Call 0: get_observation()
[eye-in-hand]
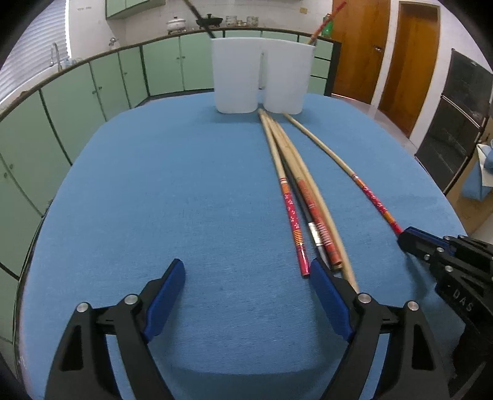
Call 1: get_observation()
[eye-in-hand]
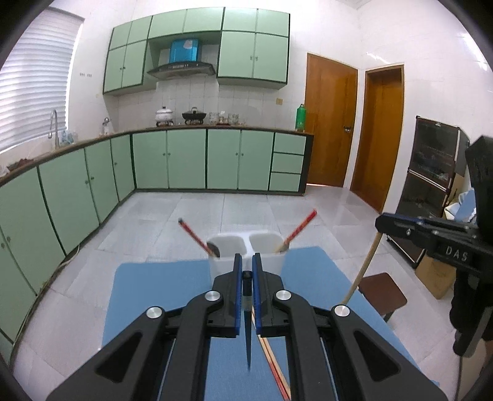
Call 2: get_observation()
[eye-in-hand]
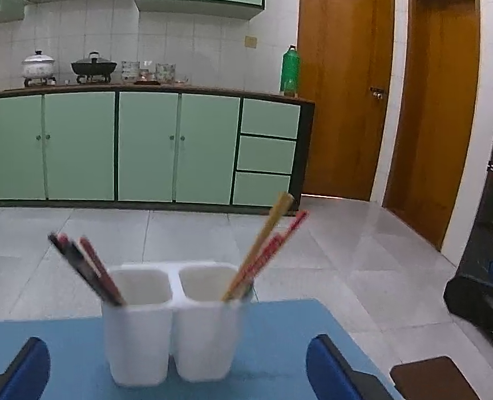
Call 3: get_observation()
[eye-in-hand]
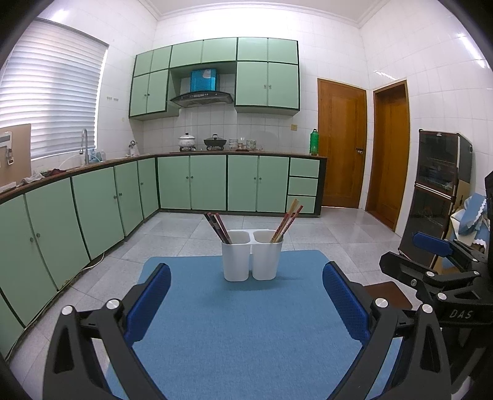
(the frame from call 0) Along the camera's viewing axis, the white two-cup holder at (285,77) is 0.217m out.
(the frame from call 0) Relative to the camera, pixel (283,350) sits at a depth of 0.088m.
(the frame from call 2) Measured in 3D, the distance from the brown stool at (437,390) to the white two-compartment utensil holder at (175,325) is 0.784m.
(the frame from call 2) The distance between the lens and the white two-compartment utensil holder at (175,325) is 0.321m.
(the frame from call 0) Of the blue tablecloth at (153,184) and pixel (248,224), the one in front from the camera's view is pixel (248,224).
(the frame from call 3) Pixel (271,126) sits 2.471m from the camera.
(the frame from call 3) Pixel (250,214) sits 2.353m from the camera.
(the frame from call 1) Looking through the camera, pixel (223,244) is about 0.369m away.
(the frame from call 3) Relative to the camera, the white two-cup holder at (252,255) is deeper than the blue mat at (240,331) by 0.143m.
